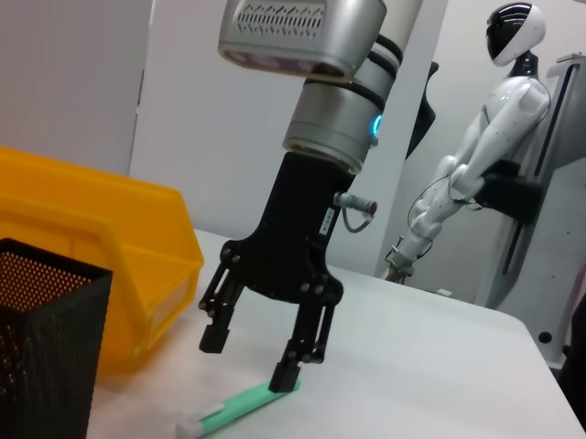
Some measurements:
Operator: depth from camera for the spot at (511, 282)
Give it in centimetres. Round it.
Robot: Approximately 195cm.
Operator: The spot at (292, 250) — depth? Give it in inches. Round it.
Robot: The camera is 14in from the spot at (292, 250).
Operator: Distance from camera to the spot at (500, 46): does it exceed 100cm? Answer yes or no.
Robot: Yes.
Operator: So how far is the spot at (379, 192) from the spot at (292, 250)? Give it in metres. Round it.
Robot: 0.48m or so.
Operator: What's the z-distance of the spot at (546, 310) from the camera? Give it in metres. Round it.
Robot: Somewhere near 1.94m.
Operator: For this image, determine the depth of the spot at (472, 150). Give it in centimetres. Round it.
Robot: About 195cm.
